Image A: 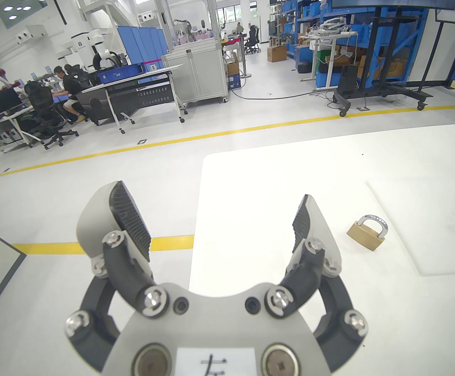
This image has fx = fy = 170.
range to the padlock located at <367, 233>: 0.8 feet
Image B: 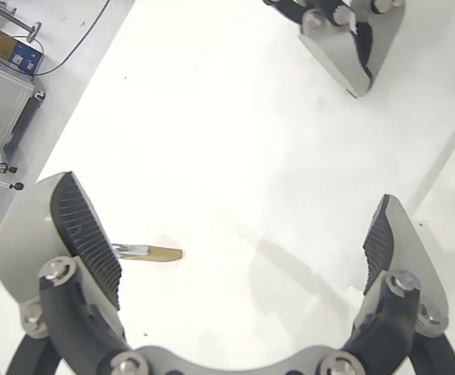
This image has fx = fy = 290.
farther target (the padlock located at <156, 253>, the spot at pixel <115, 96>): the spot at pixel <115, 96>
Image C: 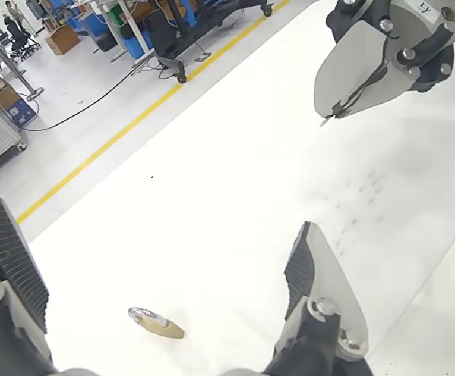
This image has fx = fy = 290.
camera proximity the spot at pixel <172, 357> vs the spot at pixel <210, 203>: the spot at pixel <172, 357>
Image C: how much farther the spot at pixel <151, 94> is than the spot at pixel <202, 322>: 7.0 feet
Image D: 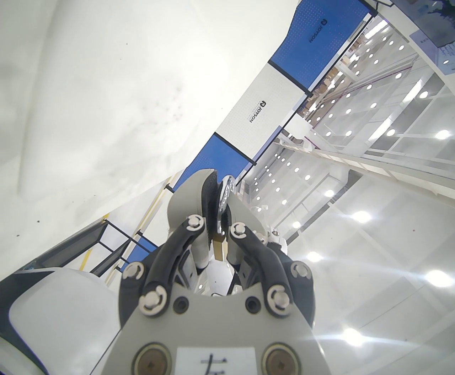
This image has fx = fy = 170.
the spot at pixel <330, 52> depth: 7.9 feet
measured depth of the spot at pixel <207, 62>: 0.8 feet
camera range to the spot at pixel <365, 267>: 21.5 feet
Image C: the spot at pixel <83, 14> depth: 12.9 feet
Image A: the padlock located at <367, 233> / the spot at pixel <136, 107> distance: 10.8 feet
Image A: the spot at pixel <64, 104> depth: 12.4 feet
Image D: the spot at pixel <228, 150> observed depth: 10.8 feet
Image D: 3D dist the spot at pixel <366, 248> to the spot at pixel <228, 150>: 25.1 feet
